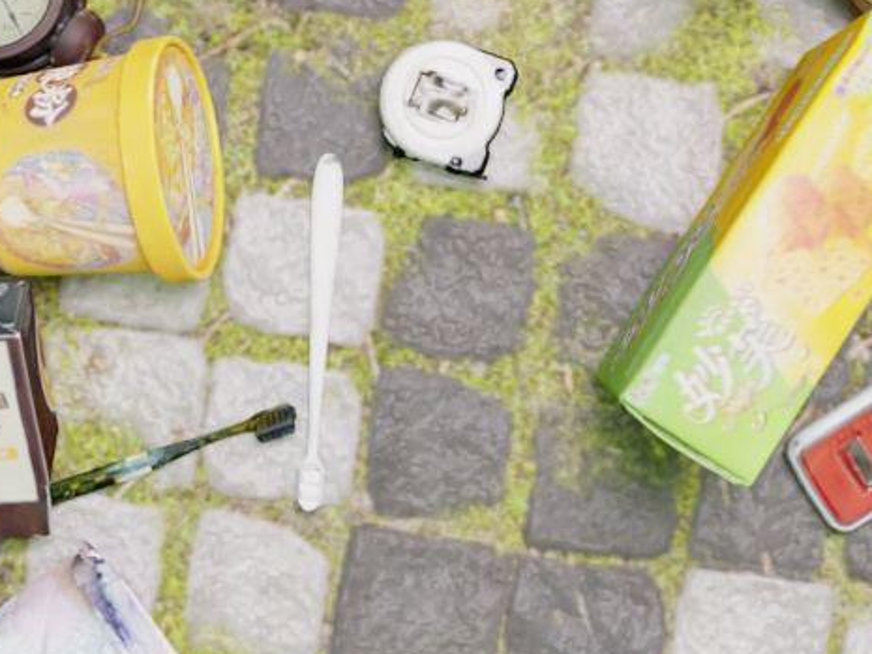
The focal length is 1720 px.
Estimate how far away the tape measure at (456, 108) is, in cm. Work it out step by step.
Edges: (381, 81), (502, 123)
Real size across the view: about 6.5 cm
Apparent size = sqrt((502 - 381)^2 + (123 - 81)^2) = 128 px
Distance = focal length * real size / apparent size = 1720 * 6.5 / 128 = 87.3 cm
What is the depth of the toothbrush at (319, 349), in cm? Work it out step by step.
Edges: (328, 153), (310, 511)
Real size across the view: about 18.2 cm
Apparent size = sqrt((328 - 310)^2 + (511 - 153)^2) = 358 px
Distance = focal length * real size / apparent size = 1720 * 18.2 / 358 = 87.4 cm
